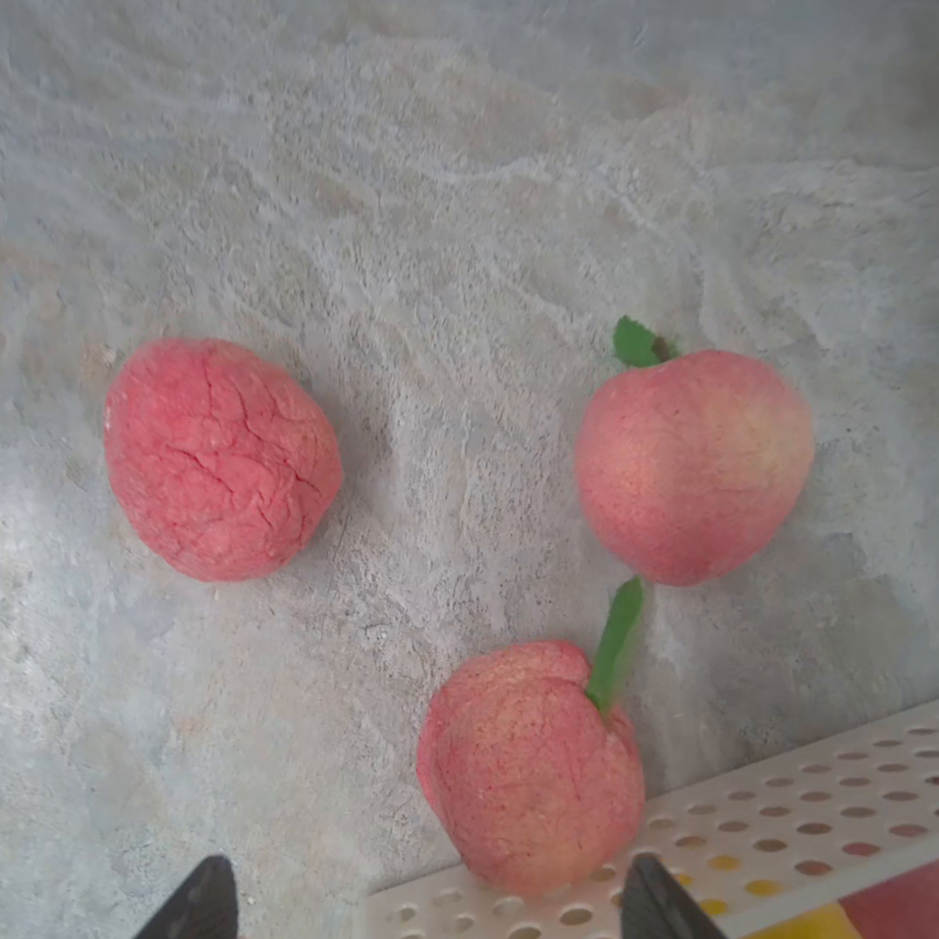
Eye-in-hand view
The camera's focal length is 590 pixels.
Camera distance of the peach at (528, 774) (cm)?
Approx. 15.3 cm
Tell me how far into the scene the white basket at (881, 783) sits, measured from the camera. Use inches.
Approx. 6.9 in
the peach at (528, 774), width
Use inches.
Approx. 2.4 in
